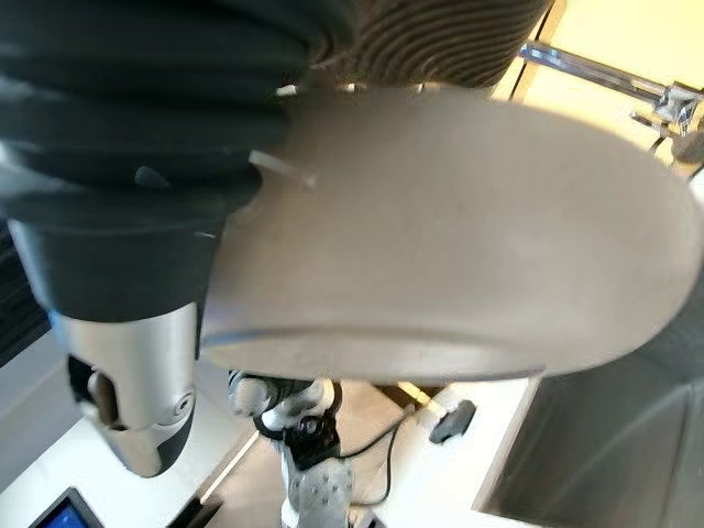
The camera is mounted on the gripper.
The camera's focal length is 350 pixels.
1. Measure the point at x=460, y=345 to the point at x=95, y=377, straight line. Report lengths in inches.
roughly 3.7 inches
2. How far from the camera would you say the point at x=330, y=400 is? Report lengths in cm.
roughly 36.8 centimeters
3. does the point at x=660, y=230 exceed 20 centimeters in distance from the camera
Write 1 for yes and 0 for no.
0
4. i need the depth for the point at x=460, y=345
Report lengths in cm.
roughly 10.5 centimeters
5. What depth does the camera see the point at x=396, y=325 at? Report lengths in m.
roughly 0.096 meters
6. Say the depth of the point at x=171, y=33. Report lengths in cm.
roughly 4.1 centimeters
